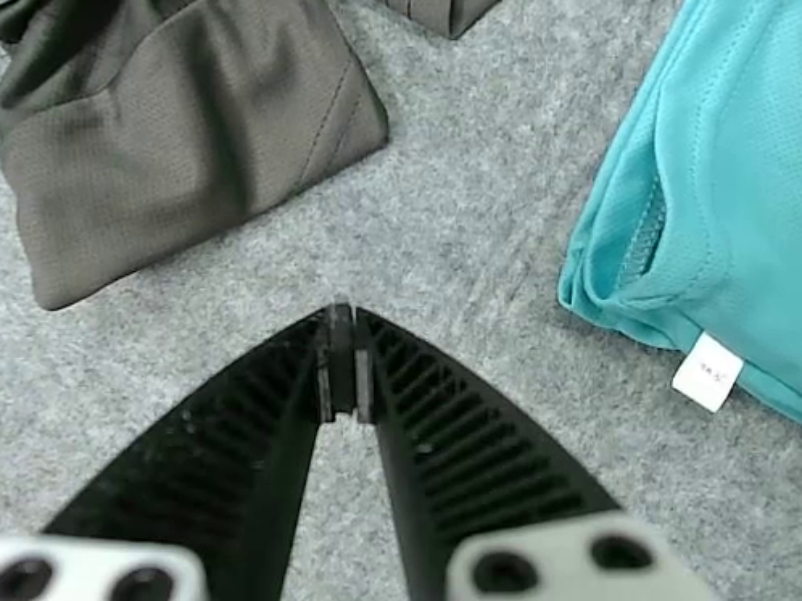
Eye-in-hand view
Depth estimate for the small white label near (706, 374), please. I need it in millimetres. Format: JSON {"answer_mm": 190}
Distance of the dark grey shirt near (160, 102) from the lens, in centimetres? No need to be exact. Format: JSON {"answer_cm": 18}
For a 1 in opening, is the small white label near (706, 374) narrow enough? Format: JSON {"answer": true}
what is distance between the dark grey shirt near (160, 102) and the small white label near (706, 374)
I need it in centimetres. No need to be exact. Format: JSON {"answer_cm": 15}
